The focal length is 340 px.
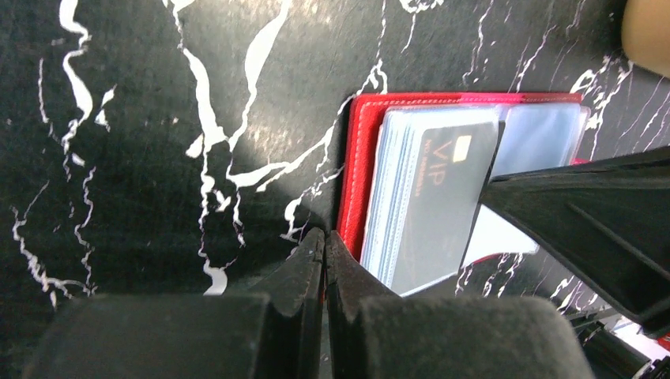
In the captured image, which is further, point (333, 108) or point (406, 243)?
point (406, 243)

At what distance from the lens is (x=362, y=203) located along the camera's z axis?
14.7 centimetres

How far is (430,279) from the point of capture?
178mm

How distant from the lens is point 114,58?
0.090m

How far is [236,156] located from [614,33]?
0.727ft

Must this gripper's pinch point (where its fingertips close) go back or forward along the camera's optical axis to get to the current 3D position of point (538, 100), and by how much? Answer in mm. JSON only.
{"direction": "forward", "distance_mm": 30}

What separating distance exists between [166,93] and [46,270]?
0.217ft

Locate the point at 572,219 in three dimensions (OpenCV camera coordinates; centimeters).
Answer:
(11.0, 1.2, 15.3)

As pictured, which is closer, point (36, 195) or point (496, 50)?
point (36, 195)

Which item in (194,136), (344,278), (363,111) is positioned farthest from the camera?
(363,111)

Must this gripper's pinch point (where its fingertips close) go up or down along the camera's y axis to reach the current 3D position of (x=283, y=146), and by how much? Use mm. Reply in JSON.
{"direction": "up", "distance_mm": 34}

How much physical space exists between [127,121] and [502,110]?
6.15 inches

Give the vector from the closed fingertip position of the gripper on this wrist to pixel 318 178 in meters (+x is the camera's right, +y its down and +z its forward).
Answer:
(-0.002, -0.023, -0.012)

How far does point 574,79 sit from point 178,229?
0.219 meters

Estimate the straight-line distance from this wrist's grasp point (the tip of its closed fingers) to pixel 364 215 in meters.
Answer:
0.020

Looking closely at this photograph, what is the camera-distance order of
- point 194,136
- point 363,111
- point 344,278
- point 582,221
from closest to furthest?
1. point 344,278
2. point 194,136
3. point 363,111
4. point 582,221

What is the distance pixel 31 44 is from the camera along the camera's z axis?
3.18 inches

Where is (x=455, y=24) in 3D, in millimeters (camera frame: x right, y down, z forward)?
(51, -68, 137)

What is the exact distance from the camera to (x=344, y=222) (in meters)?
0.147

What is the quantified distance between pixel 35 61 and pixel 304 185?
0.284 ft

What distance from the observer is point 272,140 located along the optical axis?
0.397ft

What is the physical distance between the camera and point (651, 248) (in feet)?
0.451

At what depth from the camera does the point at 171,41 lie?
0.094 meters

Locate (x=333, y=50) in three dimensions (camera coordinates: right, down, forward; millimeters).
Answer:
(1, -49, 117)

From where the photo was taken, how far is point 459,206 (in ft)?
0.540

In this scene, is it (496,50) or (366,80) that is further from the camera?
(496,50)

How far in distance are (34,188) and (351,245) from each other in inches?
4.42
